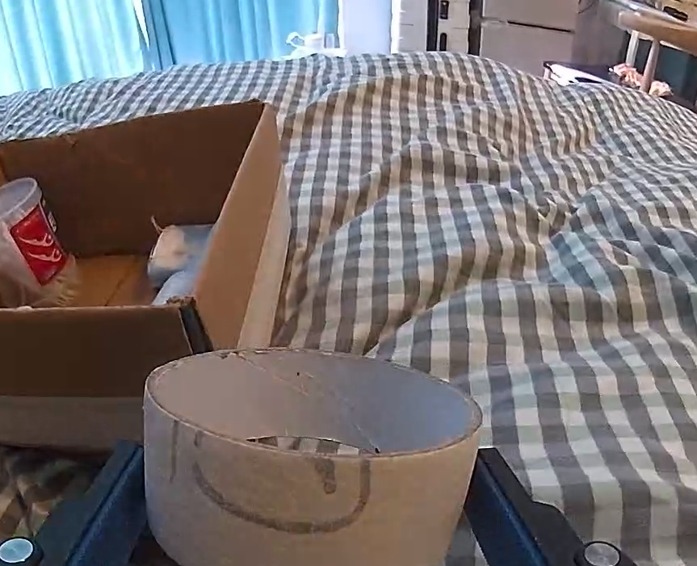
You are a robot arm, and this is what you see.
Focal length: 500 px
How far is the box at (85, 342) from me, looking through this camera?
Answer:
Around 15.6 cm.
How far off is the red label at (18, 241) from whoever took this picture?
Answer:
26.3 cm from the camera.
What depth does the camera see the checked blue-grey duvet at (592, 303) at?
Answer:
It's 24.6 cm away.
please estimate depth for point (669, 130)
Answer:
Approximately 49.3 cm.
